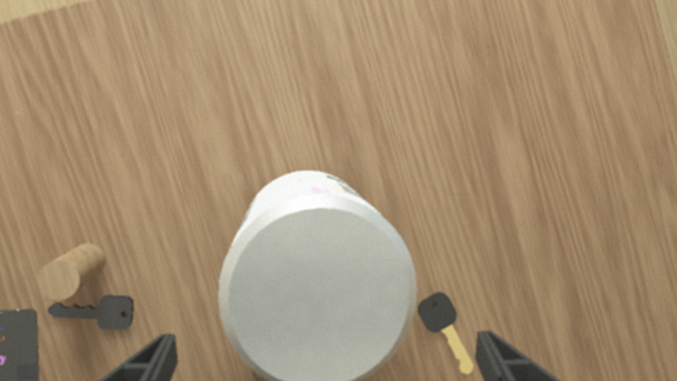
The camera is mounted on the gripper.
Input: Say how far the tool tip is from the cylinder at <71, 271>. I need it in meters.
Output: ~0.147 meters
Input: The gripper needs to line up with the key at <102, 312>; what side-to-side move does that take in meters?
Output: Left: 0.125 meters
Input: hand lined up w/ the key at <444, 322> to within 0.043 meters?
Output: No
